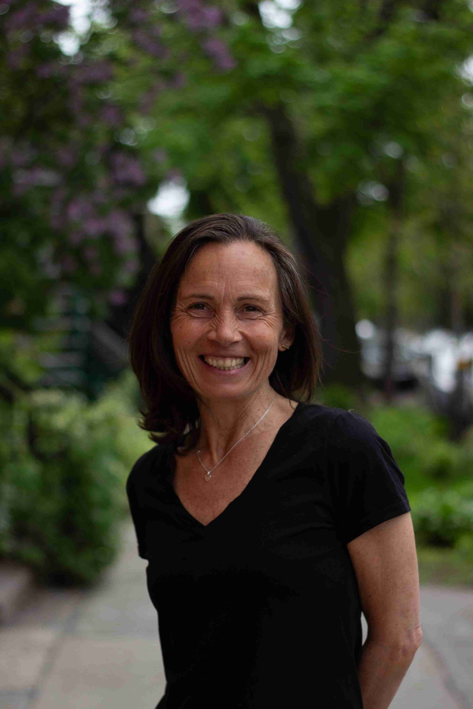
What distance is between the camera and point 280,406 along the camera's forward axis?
1.88 m

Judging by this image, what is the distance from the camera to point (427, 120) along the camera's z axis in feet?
30.9

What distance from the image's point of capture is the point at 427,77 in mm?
8602

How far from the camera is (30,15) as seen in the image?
413 centimetres

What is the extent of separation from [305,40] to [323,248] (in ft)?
13.4

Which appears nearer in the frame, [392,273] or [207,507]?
[207,507]

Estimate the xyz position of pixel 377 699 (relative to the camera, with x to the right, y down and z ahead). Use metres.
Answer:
(0.33, 0.81, 1.74)

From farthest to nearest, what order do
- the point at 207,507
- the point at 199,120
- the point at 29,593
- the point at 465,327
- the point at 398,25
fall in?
1. the point at 465,327
2. the point at 199,120
3. the point at 398,25
4. the point at 29,593
5. the point at 207,507

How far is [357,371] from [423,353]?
29.5 feet

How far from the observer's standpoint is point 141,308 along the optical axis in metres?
1.96

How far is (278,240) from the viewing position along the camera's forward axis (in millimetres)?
1826

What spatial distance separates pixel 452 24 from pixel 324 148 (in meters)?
2.24

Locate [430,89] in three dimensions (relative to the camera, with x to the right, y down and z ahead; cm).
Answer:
(233, -318, 889)

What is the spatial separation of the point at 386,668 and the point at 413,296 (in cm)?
2690

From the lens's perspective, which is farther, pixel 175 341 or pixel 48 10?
pixel 48 10

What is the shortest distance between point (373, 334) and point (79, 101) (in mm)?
38748

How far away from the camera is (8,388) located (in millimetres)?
5449

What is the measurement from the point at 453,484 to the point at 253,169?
9.39m

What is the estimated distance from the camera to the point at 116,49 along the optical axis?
464cm

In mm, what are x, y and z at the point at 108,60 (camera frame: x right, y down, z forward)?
(-788, -1811, 4551)

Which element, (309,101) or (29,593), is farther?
(309,101)

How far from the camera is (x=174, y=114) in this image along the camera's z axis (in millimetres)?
11977

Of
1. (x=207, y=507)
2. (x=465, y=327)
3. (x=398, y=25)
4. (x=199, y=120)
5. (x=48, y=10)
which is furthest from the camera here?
(x=465, y=327)
